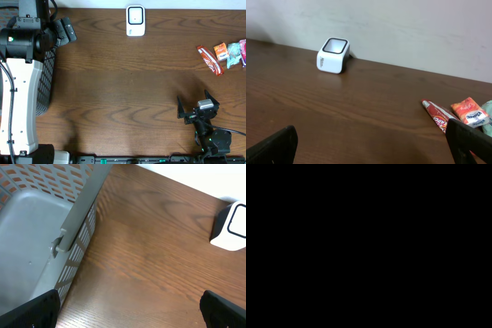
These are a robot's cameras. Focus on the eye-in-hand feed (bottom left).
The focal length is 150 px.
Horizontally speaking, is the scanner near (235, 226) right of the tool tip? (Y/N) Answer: Y
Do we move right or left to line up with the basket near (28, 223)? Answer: Left, I think.
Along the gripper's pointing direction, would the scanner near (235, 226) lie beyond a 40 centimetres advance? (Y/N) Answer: N
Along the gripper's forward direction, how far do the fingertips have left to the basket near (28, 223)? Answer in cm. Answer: It's 30.8 centimetres.
